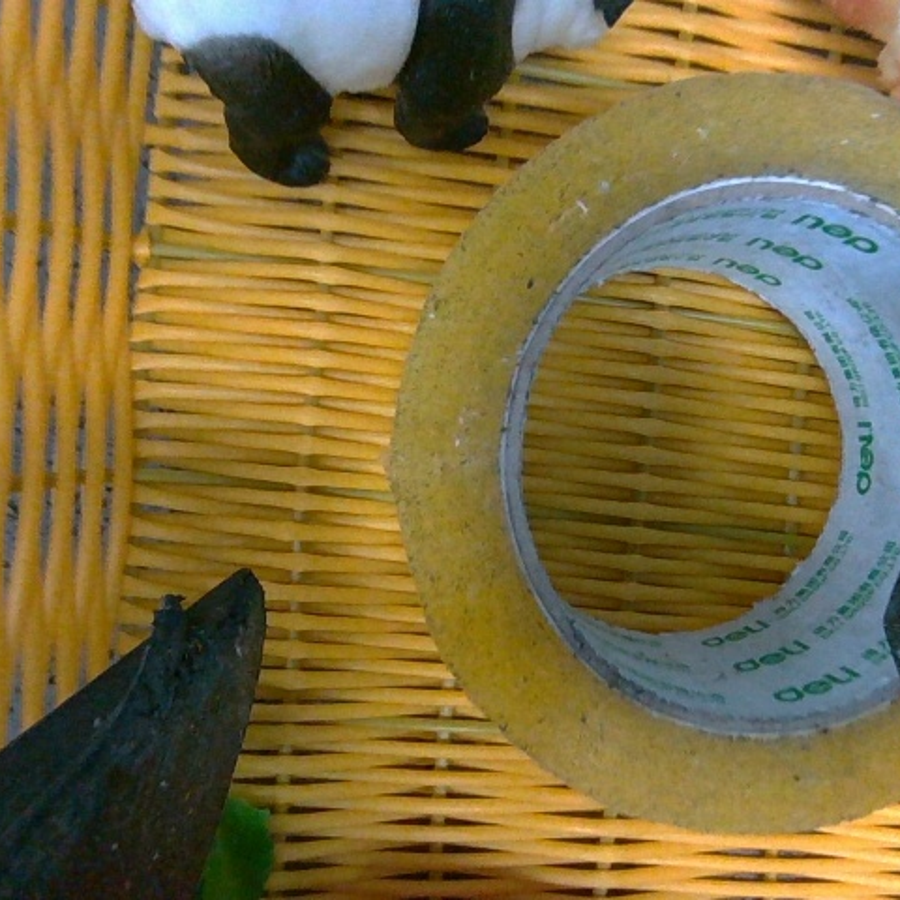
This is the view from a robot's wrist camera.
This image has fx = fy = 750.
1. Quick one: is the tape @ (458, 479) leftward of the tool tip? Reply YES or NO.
YES.
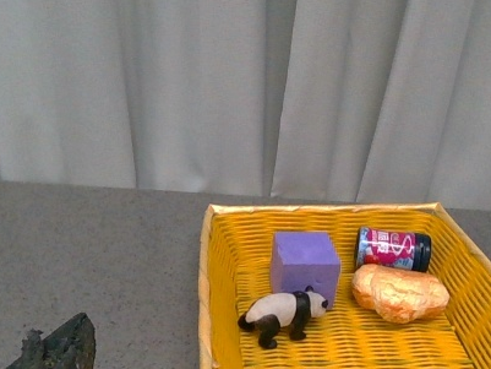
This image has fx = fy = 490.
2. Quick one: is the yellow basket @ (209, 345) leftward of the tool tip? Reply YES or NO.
YES.
